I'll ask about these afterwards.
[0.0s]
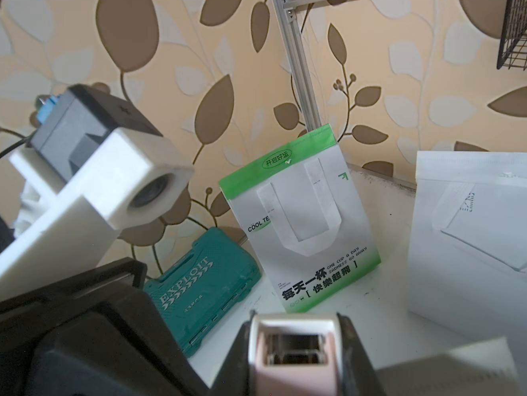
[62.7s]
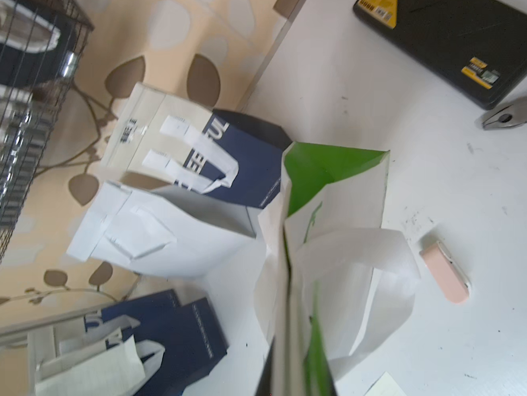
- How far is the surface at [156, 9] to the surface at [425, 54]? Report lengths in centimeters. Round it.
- roughly 41 centimeters
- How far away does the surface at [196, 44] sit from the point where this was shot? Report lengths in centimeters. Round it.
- roughly 49 centimeters
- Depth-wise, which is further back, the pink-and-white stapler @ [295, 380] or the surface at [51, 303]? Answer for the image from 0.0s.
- the surface at [51, 303]
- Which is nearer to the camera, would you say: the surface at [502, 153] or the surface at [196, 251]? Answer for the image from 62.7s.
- the surface at [502, 153]
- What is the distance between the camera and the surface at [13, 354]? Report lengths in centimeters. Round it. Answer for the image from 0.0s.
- roughly 11 centimeters
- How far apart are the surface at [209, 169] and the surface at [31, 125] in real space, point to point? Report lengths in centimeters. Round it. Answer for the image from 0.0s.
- roughly 31 centimeters
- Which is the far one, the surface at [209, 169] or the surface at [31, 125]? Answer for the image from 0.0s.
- the surface at [209, 169]
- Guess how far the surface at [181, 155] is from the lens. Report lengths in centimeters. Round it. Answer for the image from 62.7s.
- roughly 38 centimeters
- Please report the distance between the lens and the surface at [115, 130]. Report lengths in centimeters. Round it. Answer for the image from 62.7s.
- roughly 33 centimeters
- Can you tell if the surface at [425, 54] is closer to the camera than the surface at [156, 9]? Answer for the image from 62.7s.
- yes
